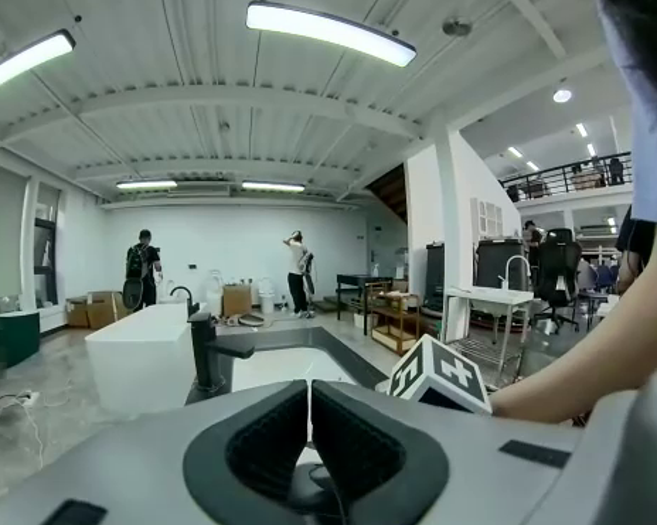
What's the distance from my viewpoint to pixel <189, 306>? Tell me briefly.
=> Pixel <189, 306> sits 169 cm from the camera.
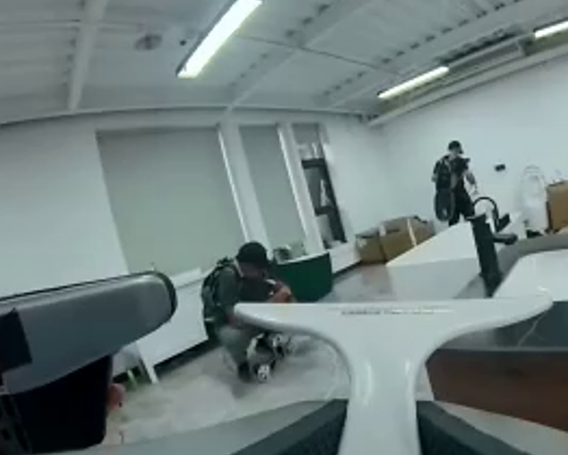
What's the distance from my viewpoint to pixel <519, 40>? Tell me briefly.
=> Pixel <519, 40> sits 331 cm from the camera.
